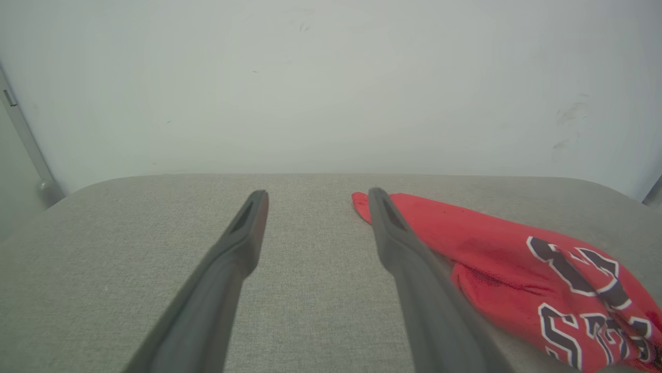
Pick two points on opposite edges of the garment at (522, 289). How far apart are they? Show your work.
Physical size ≈ 9.6 cm
Endpoints: (503, 328), (552, 231)
Apparent size = sqrt((552 - 503)^2 + (328 - 231)^2) = 109 px
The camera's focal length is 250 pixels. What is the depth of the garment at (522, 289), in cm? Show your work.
Distance from the camera = focal length * physical size / apparent size = 250 * 9.6 / 109 = 22.0 cm
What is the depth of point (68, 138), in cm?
59.1
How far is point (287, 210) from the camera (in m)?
0.364
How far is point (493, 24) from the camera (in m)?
0.554
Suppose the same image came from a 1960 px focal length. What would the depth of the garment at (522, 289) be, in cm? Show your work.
Distance from the camera = focal length * physical size / apparent size = 1960 * 9.6 / 109 = 172.6 cm
